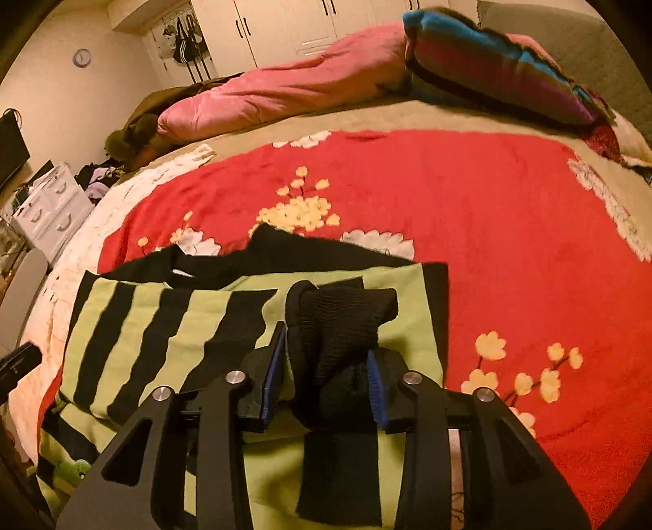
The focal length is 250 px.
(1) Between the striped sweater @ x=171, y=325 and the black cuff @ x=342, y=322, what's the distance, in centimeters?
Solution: Approx. 16.0 cm
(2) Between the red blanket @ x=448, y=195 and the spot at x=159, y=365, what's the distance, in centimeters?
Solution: Approx. 31.9 cm
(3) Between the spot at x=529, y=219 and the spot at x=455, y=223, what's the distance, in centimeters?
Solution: Approx. 9.1 cm
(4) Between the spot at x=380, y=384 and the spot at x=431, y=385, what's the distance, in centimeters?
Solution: Approx. 1.7 cm
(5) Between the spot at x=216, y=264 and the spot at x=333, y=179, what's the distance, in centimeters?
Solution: Approx. 17.0 cm
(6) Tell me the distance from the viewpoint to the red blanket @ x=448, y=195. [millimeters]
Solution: Approx. 234 mm
